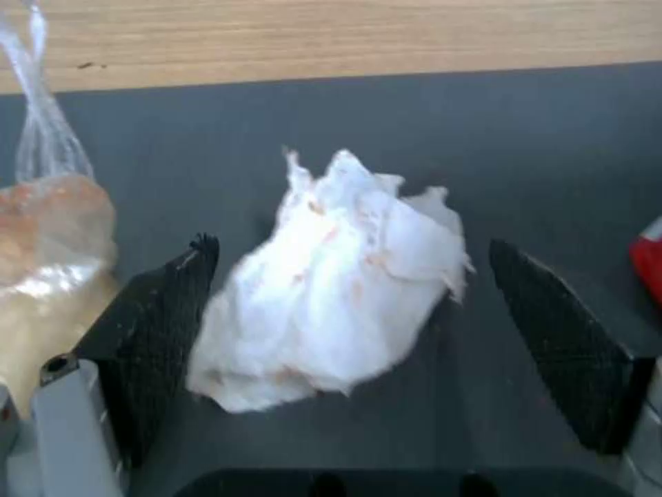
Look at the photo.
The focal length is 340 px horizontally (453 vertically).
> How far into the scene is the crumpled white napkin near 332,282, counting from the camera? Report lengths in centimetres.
I'd say 11.3 cm.
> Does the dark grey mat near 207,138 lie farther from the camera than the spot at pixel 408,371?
yes
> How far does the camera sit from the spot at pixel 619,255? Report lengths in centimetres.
The depth is 16.4 cm.
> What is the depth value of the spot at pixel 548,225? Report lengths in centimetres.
Roughly 16.9 cm.
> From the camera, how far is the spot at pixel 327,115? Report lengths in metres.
0.191 m or so.
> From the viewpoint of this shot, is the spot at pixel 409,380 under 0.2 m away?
yes
